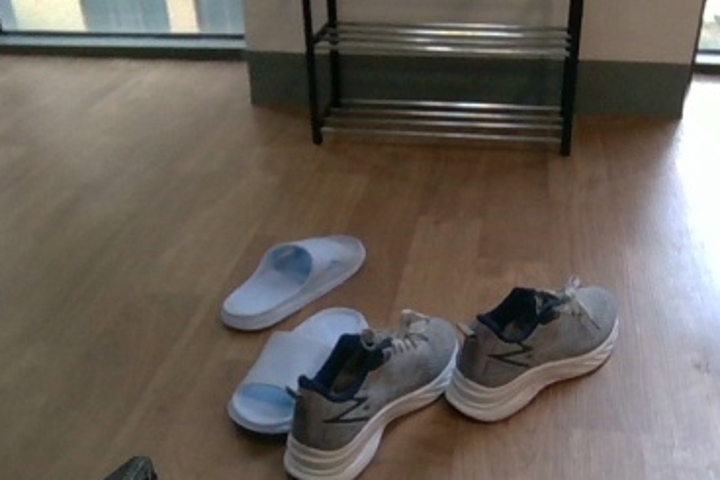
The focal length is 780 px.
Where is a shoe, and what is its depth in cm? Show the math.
Position in the image: (540, 339)
Edge pixels: (505, 300), (549, 383)
Size in pixels = √((549 - 505)² + (383 - 300)²) = 94 px
True size ≈ 10.5 cm
Depth = focal length · true size / size in pixels = 780 · 10.5 / 94 = 87.1 cm
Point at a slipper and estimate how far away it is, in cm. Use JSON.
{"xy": [296, 271], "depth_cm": 107.0}
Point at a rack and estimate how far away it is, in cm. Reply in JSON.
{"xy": [531, 122], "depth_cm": 162.7}
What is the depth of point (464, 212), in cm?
130.6
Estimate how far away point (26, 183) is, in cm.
141.5
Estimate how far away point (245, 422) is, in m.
0.819
